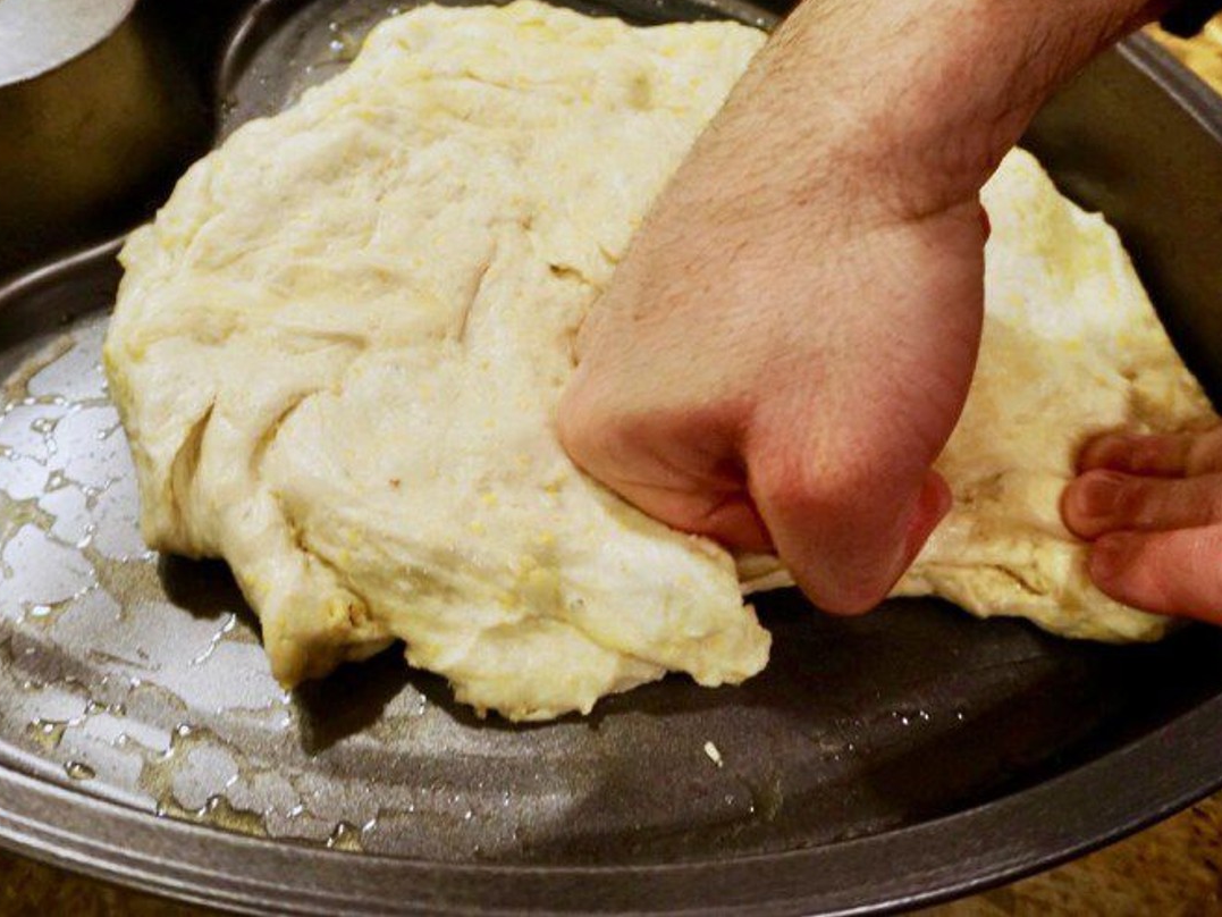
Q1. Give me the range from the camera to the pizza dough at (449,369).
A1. 39.5 cm

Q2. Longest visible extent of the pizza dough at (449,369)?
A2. 26.0 cm

